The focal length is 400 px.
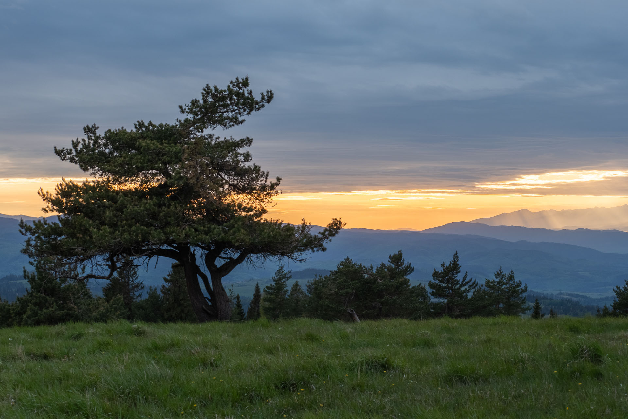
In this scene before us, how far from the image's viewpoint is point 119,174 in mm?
16859

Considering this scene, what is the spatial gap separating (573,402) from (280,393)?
12.1 feet

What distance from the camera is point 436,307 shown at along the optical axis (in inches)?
2405

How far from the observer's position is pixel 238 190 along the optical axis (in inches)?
758

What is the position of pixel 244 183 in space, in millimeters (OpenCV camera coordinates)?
(-3354, -1245, 19328)

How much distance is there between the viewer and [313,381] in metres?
5.99

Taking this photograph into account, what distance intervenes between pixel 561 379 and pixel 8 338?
12.5 m

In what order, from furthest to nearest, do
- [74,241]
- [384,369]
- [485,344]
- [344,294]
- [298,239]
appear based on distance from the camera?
[344,294], [298,239], [74,241], [485,344], [384,369]

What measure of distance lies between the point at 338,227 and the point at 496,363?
1350 centimetres

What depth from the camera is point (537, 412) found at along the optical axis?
4.56 meters

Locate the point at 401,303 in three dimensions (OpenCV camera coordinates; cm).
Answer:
(1247, 1350, 5703)

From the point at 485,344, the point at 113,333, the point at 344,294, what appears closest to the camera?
the point at 485,344

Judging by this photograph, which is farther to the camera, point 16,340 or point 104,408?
point 16,340

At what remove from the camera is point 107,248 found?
15633 mm

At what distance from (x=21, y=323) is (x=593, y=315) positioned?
3640cm

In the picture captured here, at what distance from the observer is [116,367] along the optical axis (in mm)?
6562

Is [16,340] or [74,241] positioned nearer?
[16,340]

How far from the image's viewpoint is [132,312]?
212 ft

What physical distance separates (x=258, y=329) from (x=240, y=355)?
4383mm

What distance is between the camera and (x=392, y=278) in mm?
59625

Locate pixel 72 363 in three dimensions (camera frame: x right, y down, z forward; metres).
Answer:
(-4.45, 2.83, 7.35)

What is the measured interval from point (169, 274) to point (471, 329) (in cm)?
5529

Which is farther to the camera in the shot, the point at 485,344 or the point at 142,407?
the point at 485,344
